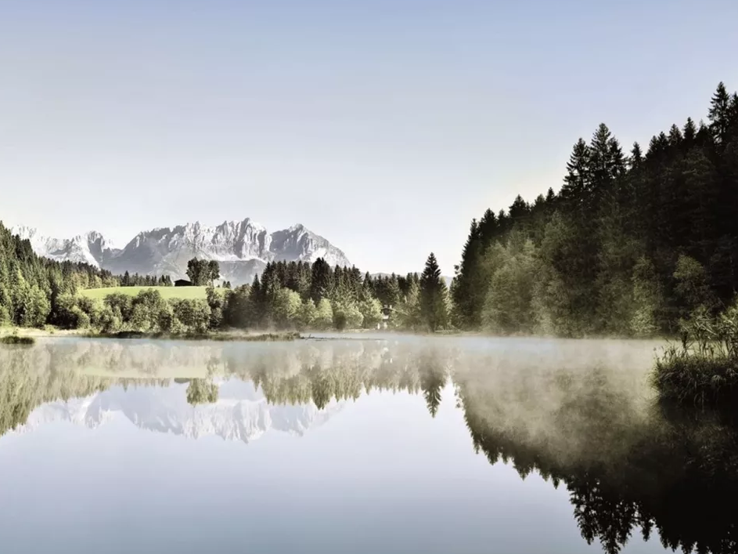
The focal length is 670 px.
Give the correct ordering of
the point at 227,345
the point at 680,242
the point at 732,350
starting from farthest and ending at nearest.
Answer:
the point at 227,345, the point at 680,242, the point at 732,350

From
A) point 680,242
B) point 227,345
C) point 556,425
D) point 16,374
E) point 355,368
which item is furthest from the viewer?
point 227,345

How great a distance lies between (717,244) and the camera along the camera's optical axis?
165 ft

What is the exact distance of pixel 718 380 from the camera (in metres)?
21.5

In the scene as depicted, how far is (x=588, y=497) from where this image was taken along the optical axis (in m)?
11.3

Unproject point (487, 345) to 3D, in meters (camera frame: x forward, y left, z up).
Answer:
(65.78, -10.87, -6.60)

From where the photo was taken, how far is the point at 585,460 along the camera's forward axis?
1399 cm

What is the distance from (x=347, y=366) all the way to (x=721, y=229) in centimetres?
2942

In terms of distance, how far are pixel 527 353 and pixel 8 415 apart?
132 feet

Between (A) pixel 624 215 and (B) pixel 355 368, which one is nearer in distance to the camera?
(B) pixel 355 368

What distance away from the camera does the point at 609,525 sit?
10010 mm

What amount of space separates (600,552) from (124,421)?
13843mm

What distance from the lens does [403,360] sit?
165 feet

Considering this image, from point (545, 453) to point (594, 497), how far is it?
334cm

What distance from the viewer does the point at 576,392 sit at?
25.4 m

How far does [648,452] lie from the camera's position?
14.7 metres

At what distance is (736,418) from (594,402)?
4.37 m

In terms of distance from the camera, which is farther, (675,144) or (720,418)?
(675,144)

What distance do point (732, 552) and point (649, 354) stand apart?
33766 millimetres

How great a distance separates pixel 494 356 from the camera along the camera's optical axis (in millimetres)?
50134

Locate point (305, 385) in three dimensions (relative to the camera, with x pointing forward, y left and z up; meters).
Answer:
(29.77, 2.93, -4.86)

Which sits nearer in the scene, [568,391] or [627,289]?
[568,391]

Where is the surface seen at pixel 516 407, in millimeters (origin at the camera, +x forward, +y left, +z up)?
(21669, -4454, -4089)
